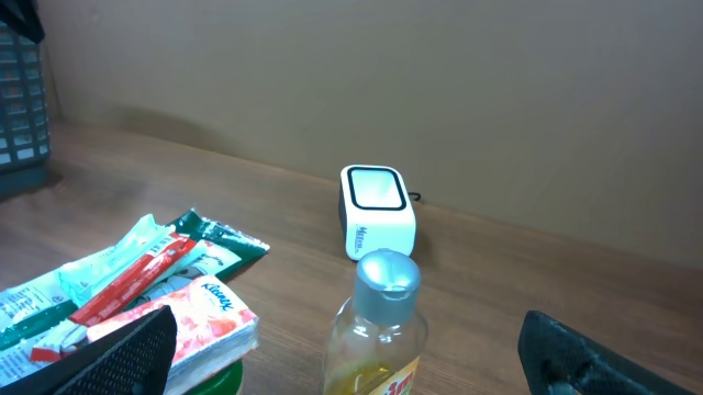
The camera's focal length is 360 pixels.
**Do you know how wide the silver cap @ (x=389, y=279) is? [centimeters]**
3 cm

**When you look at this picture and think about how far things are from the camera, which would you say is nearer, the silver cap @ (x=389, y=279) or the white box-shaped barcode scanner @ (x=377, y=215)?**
The silver cap

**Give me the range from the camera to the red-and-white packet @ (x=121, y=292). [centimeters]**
31 cm

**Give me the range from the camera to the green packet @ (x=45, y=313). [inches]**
12 in

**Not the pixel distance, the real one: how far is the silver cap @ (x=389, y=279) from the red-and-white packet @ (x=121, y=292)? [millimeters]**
263 mm

